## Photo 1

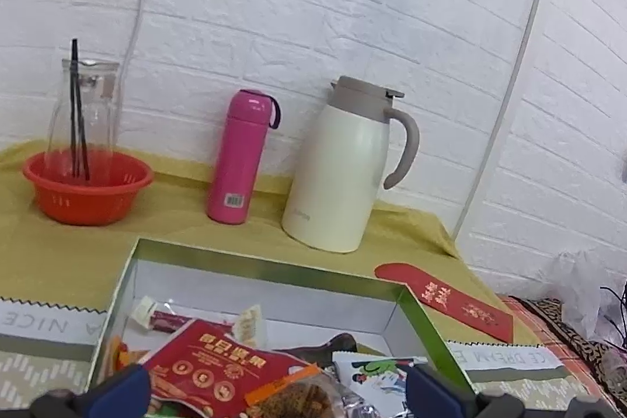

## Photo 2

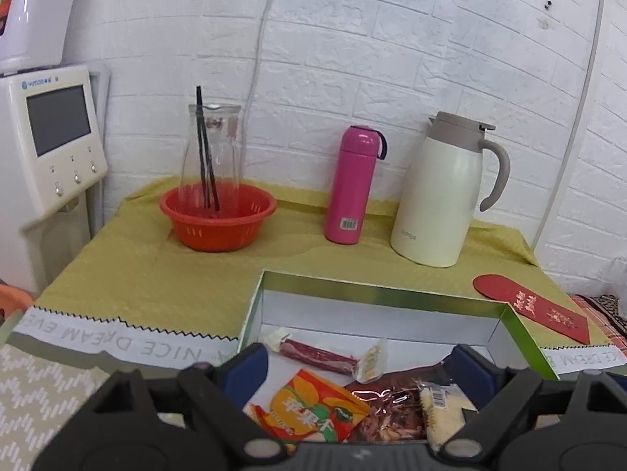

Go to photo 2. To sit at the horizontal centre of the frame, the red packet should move left.
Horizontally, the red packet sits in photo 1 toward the left.
